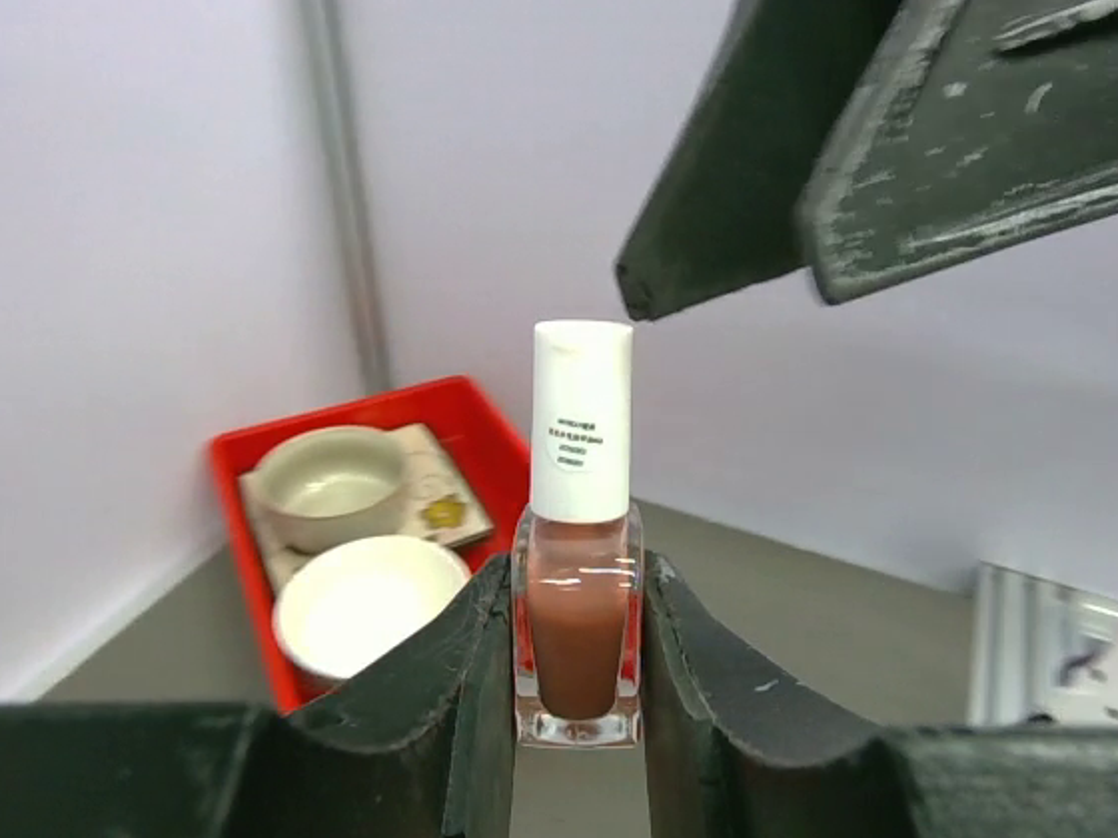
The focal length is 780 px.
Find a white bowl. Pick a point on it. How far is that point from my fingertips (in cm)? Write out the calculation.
Where the fingertips would meet: pixel (580, 572), depth ≈ 14.9 cm
White bowl: pixel (372, 591), depth ≈ 66.1 cm
Ahead = object depth - fingertip depth = 66.1 - 14.9 = 51.2 cm
Right of the fingertips ≈ -17.3 cm
Down from the fingertips ≈ 8.2 cm
Straight-line distance = √(ahead² + right² + down²) = √(51.2² + (-17.3)² + 8.2²) = 54.7 cm
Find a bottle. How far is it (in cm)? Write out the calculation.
Pixel: (575, 551)
Opposite edges: (576, 322), (576, 745)
Size in the image = 745 - 322 = 423 px
Physical size ≈ 6.9 cm
Distance = focal length × physical size / size in the image = 780 × 6.9 / 423 = 12.7 cm
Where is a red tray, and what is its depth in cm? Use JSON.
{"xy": [488, 449], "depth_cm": 87.7}
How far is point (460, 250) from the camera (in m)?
0.85
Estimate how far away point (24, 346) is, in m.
0.60
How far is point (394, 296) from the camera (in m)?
0.92
